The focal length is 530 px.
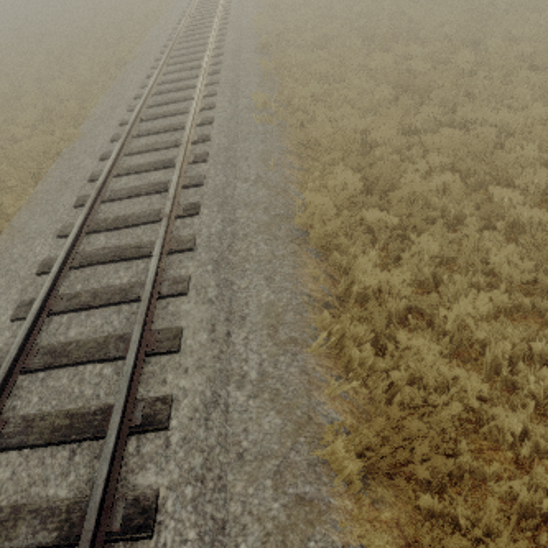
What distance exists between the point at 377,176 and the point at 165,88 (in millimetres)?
8546

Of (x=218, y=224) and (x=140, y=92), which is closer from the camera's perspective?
(x=218, y=224)

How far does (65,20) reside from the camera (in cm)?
3387

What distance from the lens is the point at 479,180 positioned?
9.20 meters

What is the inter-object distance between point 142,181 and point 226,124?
2973mm

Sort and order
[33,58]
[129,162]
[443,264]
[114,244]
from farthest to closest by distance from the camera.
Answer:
1. [33,58]
2. [129,162]
3. [114,244]
4. [443,264]

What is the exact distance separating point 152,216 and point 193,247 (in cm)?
146

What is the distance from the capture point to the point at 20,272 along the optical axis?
27.0 ft

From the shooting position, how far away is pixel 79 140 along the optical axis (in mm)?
13329

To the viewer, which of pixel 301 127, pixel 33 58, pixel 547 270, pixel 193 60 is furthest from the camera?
pixel 33 58

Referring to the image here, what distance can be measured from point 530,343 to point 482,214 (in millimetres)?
2725

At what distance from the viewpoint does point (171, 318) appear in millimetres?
6596

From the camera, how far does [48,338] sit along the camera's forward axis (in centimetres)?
665

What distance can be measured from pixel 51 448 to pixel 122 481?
0.95 m

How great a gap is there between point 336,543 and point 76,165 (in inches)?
404

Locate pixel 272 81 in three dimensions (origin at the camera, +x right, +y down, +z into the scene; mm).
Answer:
(-87, -5469, 14863)

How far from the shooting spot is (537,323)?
659cm

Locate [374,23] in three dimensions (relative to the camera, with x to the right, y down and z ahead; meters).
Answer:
(3.49, -8.86, 18.72)

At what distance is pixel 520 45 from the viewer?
44.6 feet

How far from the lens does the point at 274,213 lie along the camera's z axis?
8.70m

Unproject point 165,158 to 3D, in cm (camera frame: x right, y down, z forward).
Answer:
(-228, -240, 1078)

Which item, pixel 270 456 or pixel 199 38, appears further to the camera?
pixel 199 38

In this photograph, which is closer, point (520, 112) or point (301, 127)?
point (520, 112)
